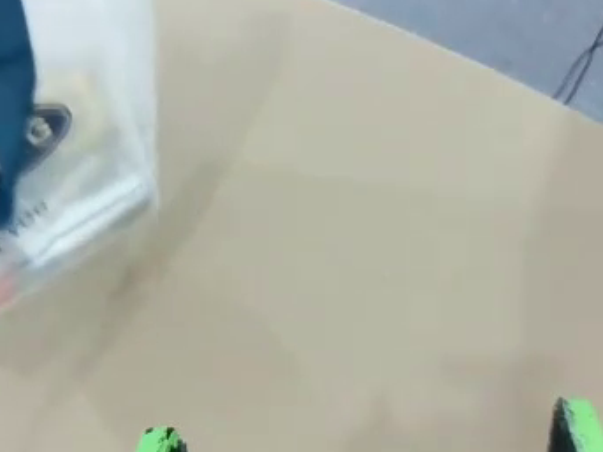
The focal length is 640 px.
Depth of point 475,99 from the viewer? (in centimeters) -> 56.3
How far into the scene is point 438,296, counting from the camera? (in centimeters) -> 50.4
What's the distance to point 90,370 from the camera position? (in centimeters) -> 56.1
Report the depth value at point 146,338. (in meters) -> 0.558
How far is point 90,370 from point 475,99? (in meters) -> 0.431
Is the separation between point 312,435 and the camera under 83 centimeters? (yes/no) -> yes
